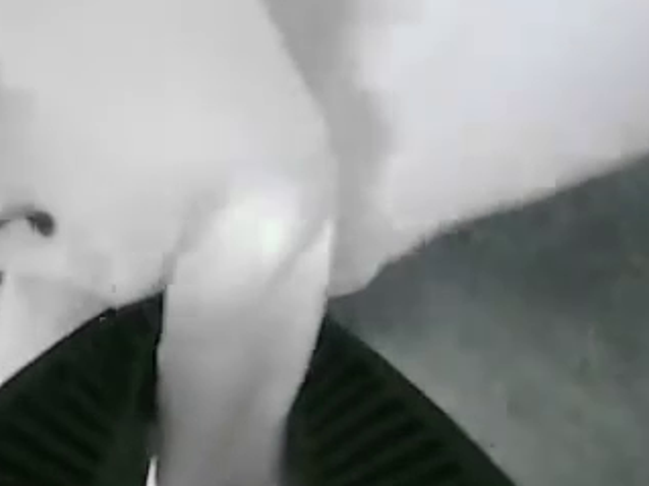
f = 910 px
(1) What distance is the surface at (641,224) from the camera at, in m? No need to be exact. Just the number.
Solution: 0.15
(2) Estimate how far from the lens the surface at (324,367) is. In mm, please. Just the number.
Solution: 118
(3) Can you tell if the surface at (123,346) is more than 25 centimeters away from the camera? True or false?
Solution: false
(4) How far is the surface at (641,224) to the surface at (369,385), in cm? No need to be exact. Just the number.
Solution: 6
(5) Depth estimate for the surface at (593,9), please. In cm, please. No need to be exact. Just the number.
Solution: 11
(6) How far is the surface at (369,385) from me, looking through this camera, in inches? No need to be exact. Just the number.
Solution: 4
